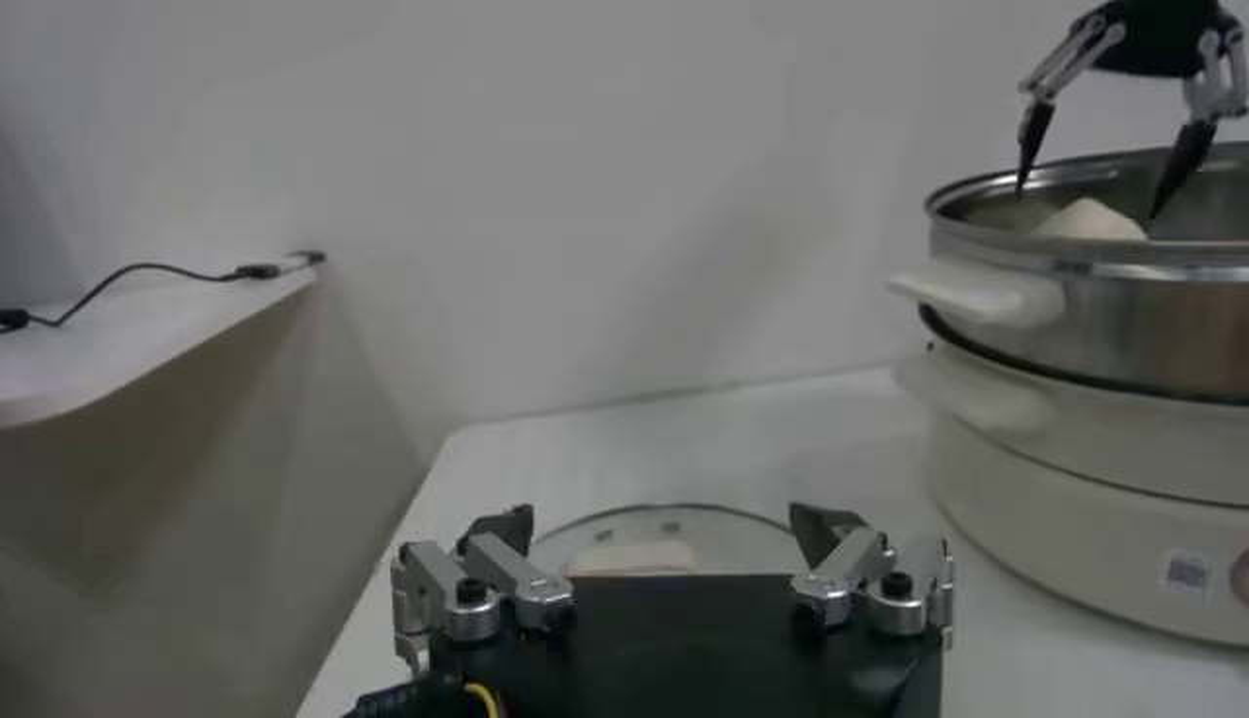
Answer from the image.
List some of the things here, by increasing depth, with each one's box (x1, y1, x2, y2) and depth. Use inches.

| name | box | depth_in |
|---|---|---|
| stainless steel steamer pot | [892, 142, 1249, 404] | 11.1 |
| white electric cooker | [896, 343, 1249, 646] | 12.7 |
| white shelf | [0, 269, 316, 429] | 16.5 |
| black cable | [0, 252, 326, 334] | 22.6 |

